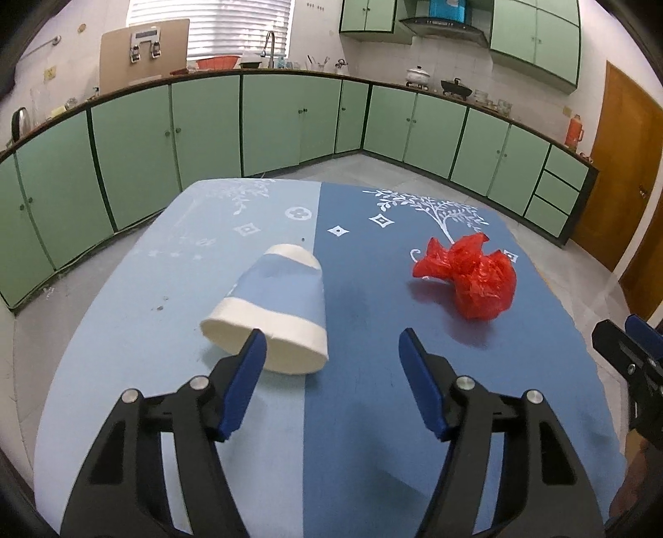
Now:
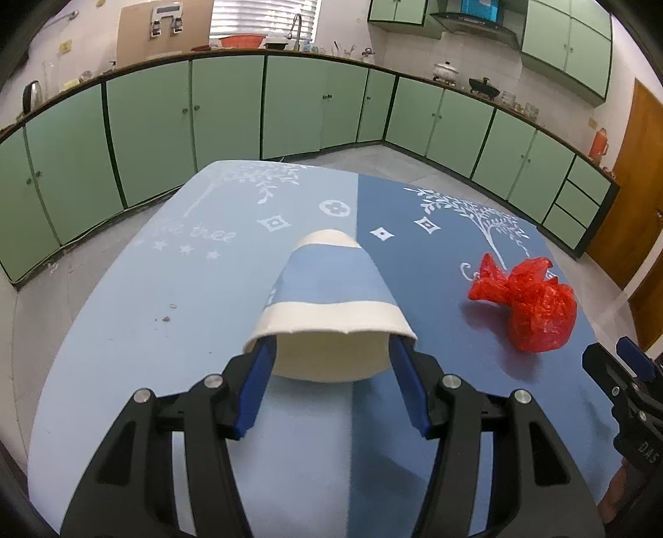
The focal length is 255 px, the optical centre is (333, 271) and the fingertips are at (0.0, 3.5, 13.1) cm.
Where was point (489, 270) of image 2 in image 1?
[435, 252]
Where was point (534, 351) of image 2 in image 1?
[478, 316]
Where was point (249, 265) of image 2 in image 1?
[226, 262]
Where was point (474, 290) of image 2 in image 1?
[417, 268]
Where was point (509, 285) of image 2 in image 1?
[449, 261]
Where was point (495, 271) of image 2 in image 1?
[441, 252]
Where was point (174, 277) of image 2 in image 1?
[167, 277]
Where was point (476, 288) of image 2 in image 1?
[418, 266]
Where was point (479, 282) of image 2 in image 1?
[420, 261]
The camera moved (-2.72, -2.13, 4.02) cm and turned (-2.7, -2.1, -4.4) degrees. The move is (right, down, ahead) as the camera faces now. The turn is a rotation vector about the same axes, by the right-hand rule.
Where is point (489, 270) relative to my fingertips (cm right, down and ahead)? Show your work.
In image 1: (435, 252)
Lens distortion: too large to triangulate
Estimated depth ≈ 19.8 cm
Right of the camera ≈ 14.0 cm
Down from the camera ≈ -0.1 cm
From the fingertips = (right, down, depth) - fingertips = (14.0, -0.1, 19.8) - (0.0, 3.5, 13.1) = (14.0, -3.6, 6.7) cm
Between the fingers? no
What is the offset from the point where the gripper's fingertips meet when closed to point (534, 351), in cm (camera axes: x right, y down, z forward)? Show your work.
In image 1: (478, 316)
Lens distortion: too large to triangulate
Estimated depth ≈ 14.3 cm
Right of the camera ≈ 15.5 cm
Down from the camera ≈ 6.1 cm
From the fingertips = (right, down, depth) - fingertips = (15.5, 6.1, 14.3) - (0.0, 3.5, 13.1) = (15.5, 2.6, 1.2) cm
Between the fingers? no
